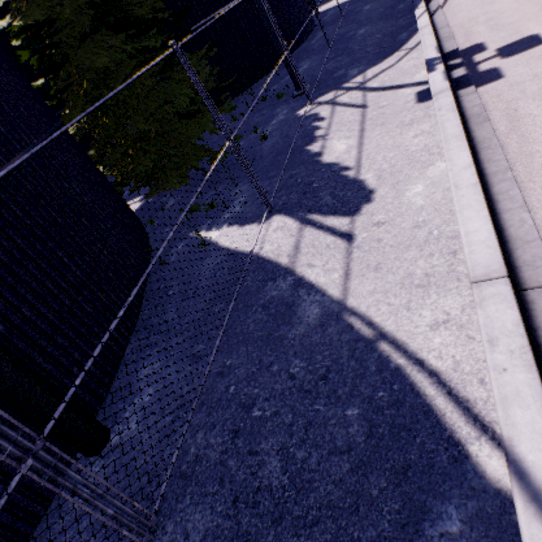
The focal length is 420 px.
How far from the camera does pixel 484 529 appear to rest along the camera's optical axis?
119 inches

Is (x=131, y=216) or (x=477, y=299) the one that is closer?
(x=477, y=299)

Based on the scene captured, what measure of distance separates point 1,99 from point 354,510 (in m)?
7.21

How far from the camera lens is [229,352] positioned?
5283 millimetres

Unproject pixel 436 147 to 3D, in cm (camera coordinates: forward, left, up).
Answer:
(714, -288, 216)

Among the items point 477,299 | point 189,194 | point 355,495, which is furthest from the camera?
point 189,194

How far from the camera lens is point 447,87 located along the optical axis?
752 cm

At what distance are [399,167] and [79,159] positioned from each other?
6.12 meters

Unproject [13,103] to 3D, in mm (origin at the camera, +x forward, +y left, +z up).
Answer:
(6616, 4146, 2714)

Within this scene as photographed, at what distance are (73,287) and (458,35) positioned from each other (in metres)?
10.6

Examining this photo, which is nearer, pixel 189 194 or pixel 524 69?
pixel 524 69

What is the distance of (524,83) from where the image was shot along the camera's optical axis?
22.6ft

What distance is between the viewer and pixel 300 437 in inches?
166

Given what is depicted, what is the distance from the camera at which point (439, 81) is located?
790cm

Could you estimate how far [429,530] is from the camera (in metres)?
3.19

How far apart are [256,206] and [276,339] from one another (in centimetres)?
364

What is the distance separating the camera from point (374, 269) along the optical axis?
18.4 ft

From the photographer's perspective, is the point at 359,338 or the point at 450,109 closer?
the point at 359,338

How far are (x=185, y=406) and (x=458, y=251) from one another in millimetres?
3784

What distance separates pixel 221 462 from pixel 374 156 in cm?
612

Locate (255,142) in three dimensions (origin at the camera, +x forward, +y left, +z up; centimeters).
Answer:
(1123, 42, 354)

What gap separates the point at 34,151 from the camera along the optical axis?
143 inches

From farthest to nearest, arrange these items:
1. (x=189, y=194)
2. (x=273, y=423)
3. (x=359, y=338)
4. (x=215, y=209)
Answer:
(x=189, y=194) → (x=215, y=209) → (x=359, y=338) → (x=273, y=423)
